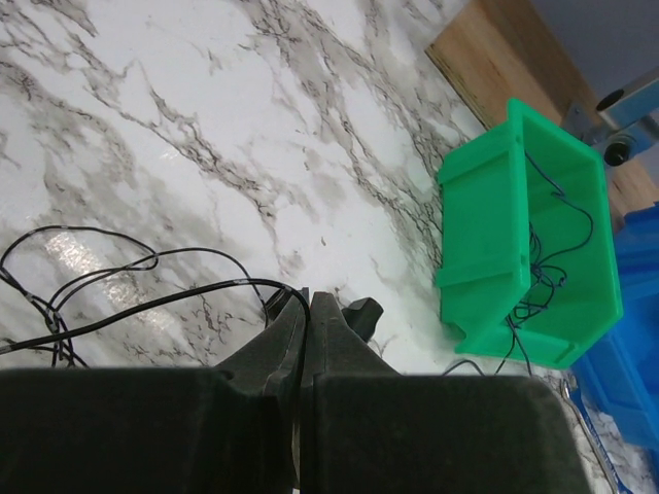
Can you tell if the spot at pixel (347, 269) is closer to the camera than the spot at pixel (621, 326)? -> yes
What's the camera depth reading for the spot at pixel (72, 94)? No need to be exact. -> about 21 centimeters
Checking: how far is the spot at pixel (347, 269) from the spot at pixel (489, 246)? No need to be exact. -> about 10 centimeters
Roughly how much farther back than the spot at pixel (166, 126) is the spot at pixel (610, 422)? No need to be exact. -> about 16 centimeters
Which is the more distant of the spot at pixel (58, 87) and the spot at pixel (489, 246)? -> the spot at pixel (489, 246)
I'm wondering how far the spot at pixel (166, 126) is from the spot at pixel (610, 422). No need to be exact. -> about 47 centimeters
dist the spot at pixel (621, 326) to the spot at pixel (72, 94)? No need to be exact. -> about 52 centimeters
